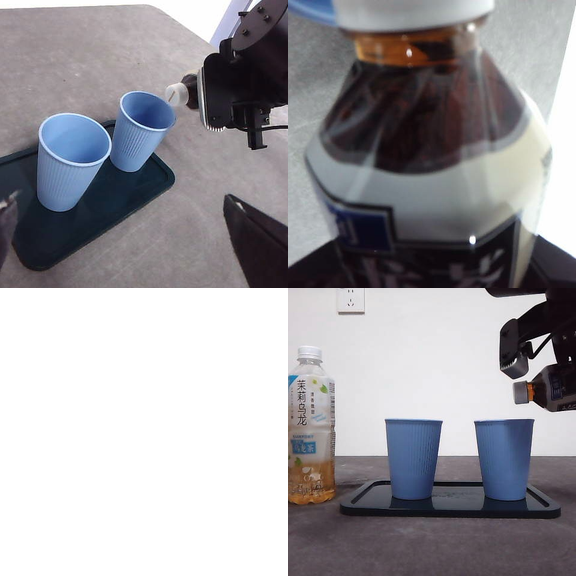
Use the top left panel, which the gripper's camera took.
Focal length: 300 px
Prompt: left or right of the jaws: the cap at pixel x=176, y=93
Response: The answer is right.

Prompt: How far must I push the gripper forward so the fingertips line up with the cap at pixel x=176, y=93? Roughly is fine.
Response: Approximately 304 millimeters.

